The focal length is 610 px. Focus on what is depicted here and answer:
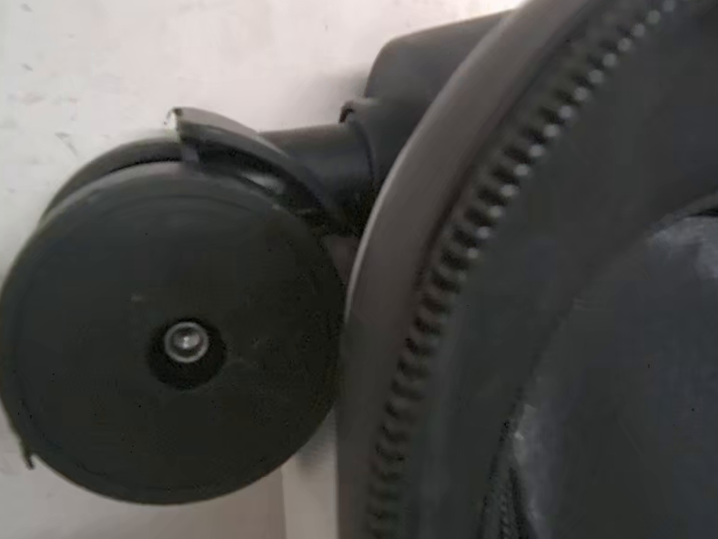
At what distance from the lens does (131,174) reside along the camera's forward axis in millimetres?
100

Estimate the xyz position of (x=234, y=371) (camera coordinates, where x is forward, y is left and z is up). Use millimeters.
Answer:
(110, 21, -17)

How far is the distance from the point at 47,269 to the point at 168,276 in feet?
0.057

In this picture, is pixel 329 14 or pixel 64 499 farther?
pixel 64 499

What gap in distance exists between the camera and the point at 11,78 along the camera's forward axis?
0.129 m

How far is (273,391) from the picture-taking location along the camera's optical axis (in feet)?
0.371

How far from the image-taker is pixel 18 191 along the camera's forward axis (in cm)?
13.7

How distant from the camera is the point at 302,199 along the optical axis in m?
0.109

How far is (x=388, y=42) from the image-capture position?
142 mm

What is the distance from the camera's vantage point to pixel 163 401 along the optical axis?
0.110 metres

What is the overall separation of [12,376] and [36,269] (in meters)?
0.018

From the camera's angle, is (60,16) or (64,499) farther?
(64,499)

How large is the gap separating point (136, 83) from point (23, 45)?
0.021m

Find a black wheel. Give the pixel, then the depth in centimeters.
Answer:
(173, 331), 10.6 centimeters

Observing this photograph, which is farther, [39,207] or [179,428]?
[39,207]

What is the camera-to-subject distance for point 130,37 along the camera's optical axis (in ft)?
0.433

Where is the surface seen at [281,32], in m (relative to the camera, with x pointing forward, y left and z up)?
(0.139, 0.017, 0.049)

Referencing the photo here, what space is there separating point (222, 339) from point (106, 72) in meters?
0.063
